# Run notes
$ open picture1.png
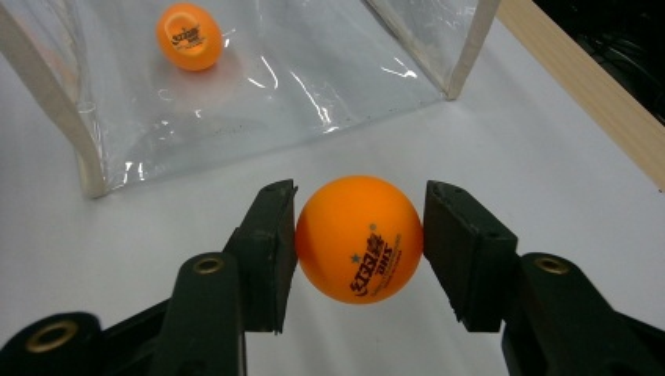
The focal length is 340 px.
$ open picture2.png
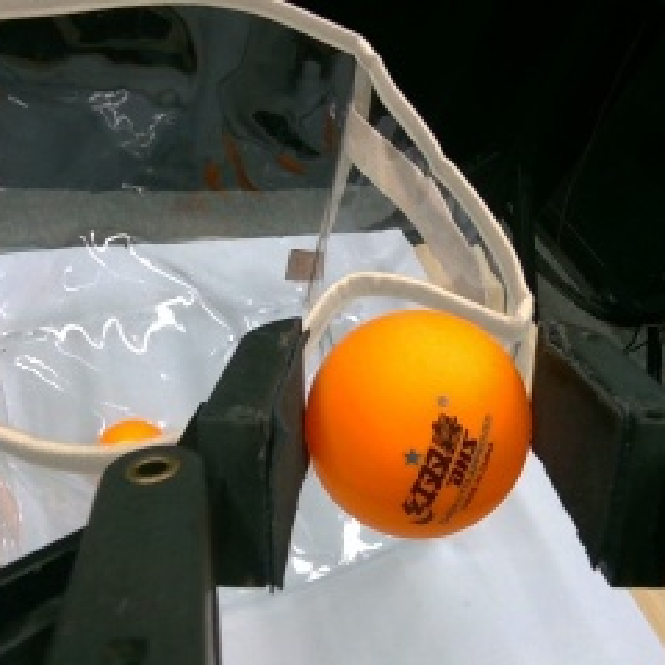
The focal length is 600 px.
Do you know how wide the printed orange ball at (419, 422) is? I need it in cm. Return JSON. {"estimate_cm": 3.1}
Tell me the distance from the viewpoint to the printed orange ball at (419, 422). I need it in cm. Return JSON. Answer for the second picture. {"estimate_cm": 7.6}
